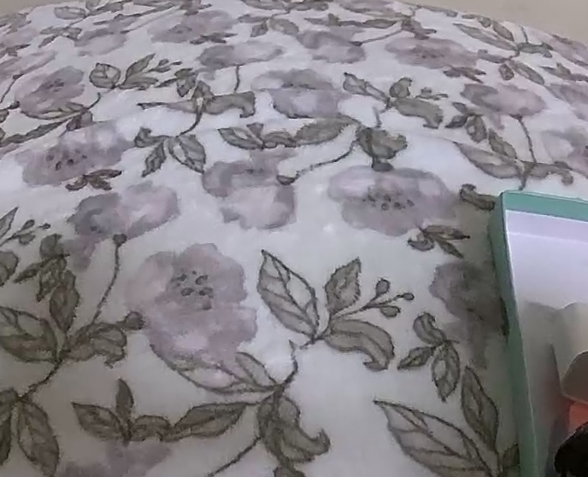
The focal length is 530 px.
depth order the spot at (x=61, y=390) vs the floral blanket located at (x=185, y=294) - farther:
the floral blanket located at (x=185, y=294)
depth reading for the spot at (x=289, y=239):
281 mm
straight-line distance the floral blanket located at (x=185, y=294) to the spot at (x=115, y=314):
36 mm
